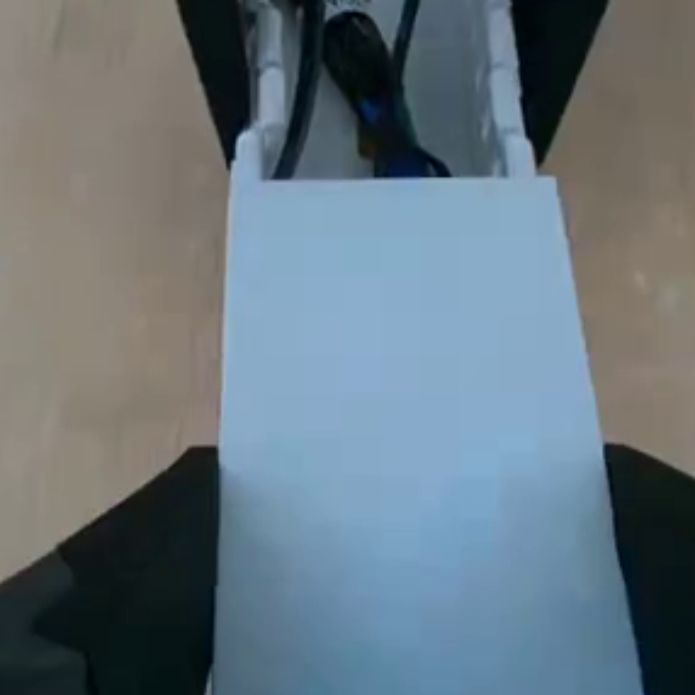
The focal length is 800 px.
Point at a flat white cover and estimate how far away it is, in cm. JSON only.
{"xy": [404, 438], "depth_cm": 9.6}
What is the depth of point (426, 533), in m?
0.091
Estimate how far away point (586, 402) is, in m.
0.099
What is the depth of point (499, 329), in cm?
10.3
